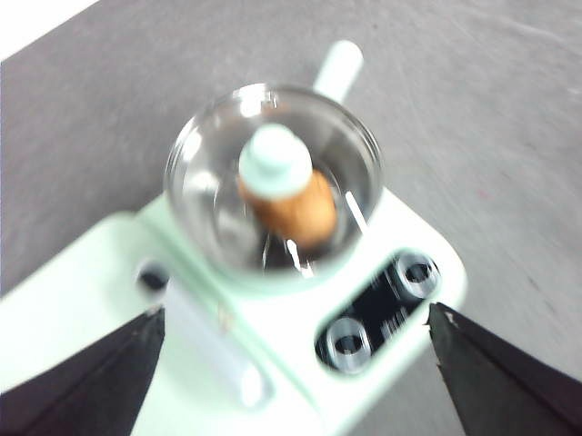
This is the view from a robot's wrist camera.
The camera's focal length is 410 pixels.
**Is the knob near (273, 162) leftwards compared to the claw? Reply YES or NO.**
YES

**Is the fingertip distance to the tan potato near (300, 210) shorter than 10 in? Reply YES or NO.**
YES

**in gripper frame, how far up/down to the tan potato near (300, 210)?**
Down by 3 cm

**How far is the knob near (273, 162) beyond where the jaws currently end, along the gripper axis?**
Roughly 16 cm

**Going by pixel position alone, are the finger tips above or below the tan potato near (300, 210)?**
Below

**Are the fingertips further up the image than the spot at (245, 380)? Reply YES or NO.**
YES

